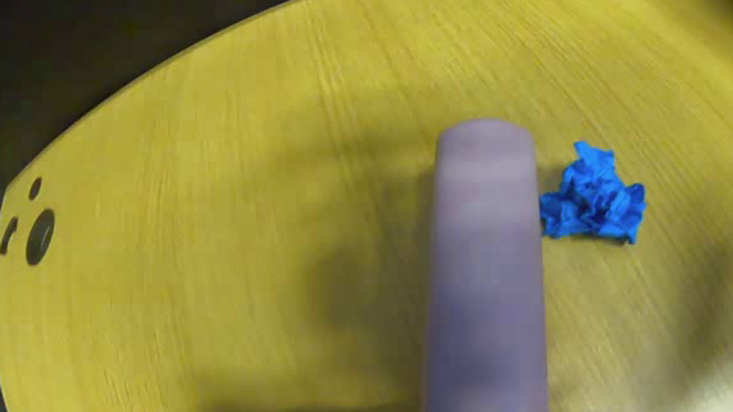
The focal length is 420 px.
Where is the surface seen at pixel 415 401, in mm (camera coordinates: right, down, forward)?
(16, 89, 147)

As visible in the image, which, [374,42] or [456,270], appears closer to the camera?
[456,270]

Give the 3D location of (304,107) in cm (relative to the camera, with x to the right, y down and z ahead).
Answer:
(-3.9, -6.7, 23.9)

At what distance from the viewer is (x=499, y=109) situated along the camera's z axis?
19.9 centimetres

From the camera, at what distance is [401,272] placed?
173 mm

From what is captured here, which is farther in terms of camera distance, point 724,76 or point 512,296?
point 724,76

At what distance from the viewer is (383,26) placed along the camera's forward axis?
25.9 centimetres

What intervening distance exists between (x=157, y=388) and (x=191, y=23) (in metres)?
0.304

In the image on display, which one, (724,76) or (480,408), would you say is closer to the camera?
(480,408)

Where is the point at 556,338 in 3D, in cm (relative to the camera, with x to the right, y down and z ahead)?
(7.4, 6.1, 14.2)

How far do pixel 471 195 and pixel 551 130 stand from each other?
93 mm

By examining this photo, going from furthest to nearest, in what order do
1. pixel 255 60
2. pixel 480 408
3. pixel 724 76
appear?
pixel 255 60, pixel 724 76, pixel 480 408

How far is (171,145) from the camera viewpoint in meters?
0.266

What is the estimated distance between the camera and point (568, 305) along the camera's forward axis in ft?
0.480

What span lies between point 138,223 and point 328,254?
0.150 meters

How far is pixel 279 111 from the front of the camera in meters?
0.244

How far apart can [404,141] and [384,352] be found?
11.6cm

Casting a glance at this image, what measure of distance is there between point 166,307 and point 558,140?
233 mm

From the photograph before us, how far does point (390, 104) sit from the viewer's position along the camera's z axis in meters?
0.220

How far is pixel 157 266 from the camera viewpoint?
0.724ft

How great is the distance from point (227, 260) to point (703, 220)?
0.239 meters

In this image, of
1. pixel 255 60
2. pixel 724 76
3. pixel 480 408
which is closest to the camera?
pixel 480 408

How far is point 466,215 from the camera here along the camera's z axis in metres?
0.121
